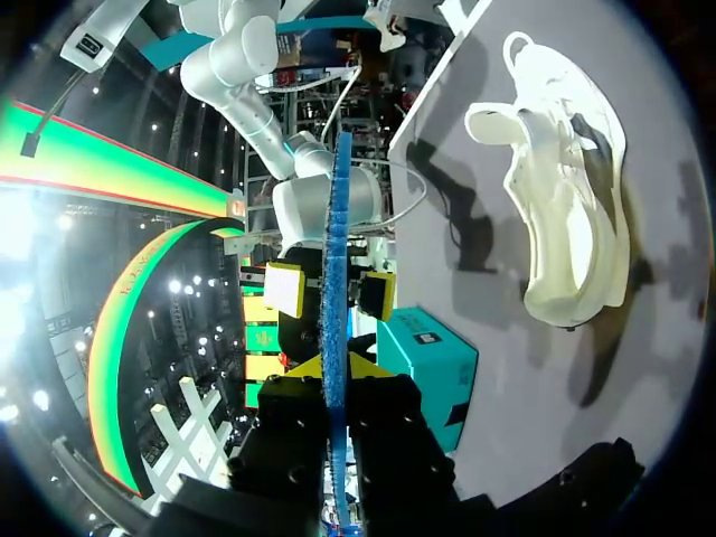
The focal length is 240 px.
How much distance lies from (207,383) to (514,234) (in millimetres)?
6777

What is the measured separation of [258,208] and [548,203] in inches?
94.75

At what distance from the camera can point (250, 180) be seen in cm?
219.2

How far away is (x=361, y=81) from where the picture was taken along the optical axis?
233.2cm

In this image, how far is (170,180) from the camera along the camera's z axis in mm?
3772

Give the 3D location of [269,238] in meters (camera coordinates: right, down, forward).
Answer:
(-0.842, -0.301, 2.355)

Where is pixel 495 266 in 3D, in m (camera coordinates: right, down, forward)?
(0.242, -0.002, 0.344)

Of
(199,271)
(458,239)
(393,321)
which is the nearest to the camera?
(458,239)

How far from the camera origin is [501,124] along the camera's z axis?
11.9 centimetres

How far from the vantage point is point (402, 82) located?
211.0cm

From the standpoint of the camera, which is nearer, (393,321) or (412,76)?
(393,321)

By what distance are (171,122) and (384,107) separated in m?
5.122

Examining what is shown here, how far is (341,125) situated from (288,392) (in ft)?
8.988

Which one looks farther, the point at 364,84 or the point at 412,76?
the point at 364,84

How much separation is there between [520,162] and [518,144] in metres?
0.016

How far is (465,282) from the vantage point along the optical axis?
44.4 cm

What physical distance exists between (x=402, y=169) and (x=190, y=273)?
5980mm

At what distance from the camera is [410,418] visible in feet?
0.209

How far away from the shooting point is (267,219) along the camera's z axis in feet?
7.347

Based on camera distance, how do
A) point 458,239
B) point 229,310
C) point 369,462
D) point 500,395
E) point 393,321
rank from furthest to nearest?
point 229,310 → point 393,321 → point 458,239 → point 500,395 → point 369,462

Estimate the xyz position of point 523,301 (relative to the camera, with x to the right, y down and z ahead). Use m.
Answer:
(0.250, 0.049, 0.274)

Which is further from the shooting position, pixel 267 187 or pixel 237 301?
pixel 237 301

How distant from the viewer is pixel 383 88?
227.9cm
